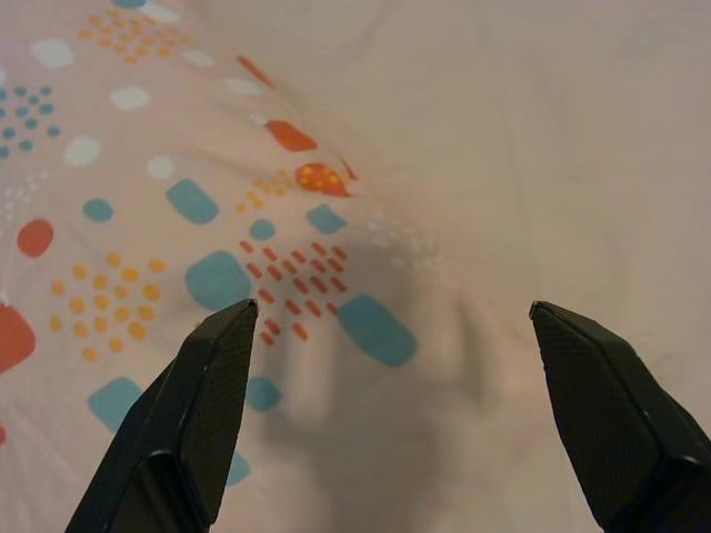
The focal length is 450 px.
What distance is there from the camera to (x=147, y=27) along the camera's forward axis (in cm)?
26.0

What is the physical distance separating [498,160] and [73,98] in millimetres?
231

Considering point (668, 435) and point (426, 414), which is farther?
point (426, 414)

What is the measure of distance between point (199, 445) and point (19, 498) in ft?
0.486

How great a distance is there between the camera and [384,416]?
18.1 cm

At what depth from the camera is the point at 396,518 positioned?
0.593ft

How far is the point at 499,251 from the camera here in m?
0.253

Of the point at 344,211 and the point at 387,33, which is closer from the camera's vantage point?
the point at 344,211

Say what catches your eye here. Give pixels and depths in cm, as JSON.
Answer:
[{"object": "patterned cloth", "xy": [168, 167], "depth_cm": 20.2}]

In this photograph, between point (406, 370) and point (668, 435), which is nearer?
point (668, 435)

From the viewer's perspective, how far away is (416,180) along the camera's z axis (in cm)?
28.2

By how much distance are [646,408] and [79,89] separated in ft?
0.853

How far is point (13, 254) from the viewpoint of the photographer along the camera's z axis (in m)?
0.190

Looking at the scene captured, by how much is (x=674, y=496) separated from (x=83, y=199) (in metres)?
0.220

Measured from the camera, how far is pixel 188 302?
0.591 feet

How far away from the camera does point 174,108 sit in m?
0.218

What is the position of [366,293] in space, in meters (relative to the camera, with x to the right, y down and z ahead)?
(0.004, 0.013, 0.188)

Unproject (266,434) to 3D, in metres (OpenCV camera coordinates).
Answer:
(-0.034, 0.066, 0.171)
